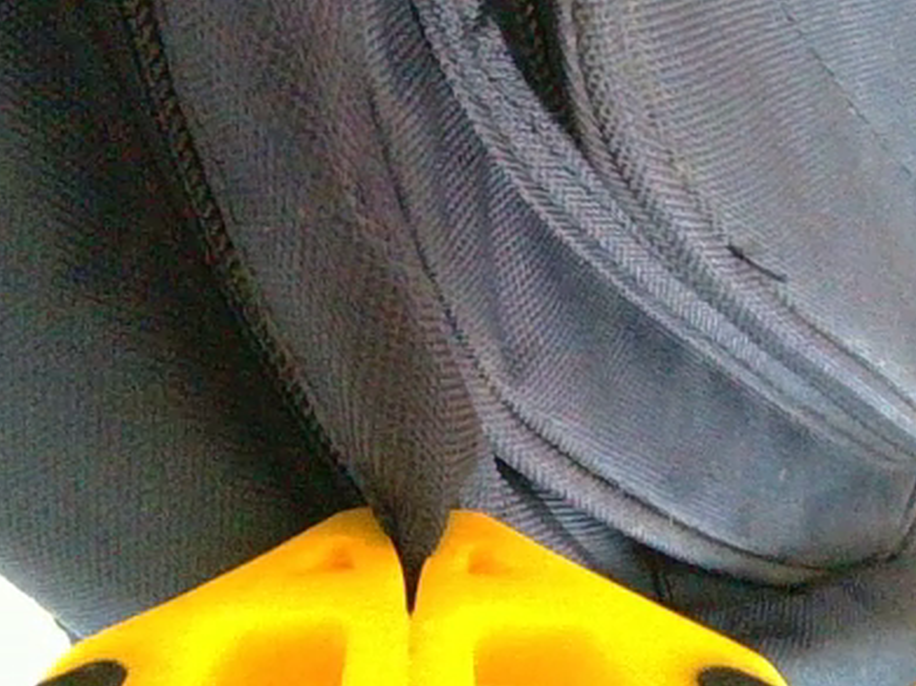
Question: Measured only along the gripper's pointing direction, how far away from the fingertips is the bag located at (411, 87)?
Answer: 3.0 cm

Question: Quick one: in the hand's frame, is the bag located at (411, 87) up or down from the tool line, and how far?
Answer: up by 4.0 cm

